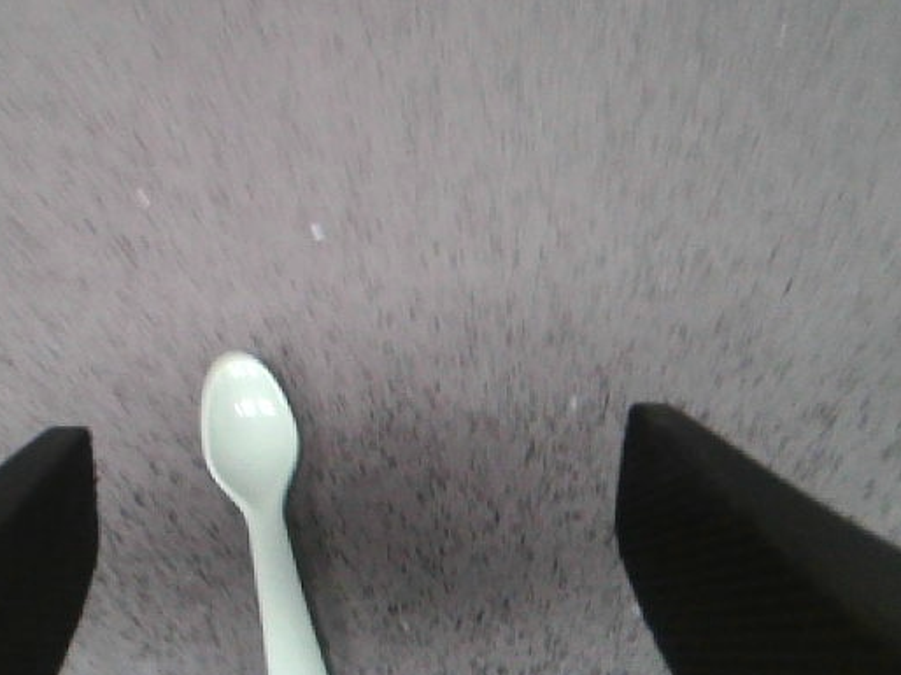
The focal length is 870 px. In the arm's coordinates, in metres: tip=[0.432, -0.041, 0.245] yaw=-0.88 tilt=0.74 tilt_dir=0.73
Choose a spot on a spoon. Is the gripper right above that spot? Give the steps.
Spoon: pixel (251, 440)
Going straight down, the gripper lands at: (358, 540)
Offset right in the image ≈ -0.039 m
Offset up in the image ≈ 0.033 m
Image right, in the arm's axes = (cos(yaw), sin(yaw)) = (cos(-0.88), sin(-0.88)) = (0.637, -0.771)
Image up, in the arm's axes = (-sin(yaw), cos(yaw)) = (0.771, 0.637)
Move = offset right * image right + offset up * image up = -0.039 * (0.637, -0.771) + 0.033 * (0.771, 0.637) = (0.001, 0.051) m
Target = tip + move = (0.432, -0.041) + (0.001, 0.051) = (0.433, 0.010) m
Distance to move = sqrt(0.001^2 + 0.051^2) = 0.051 m
Lined up (within 0.02 m)? 0.051 >= 0.02, so no
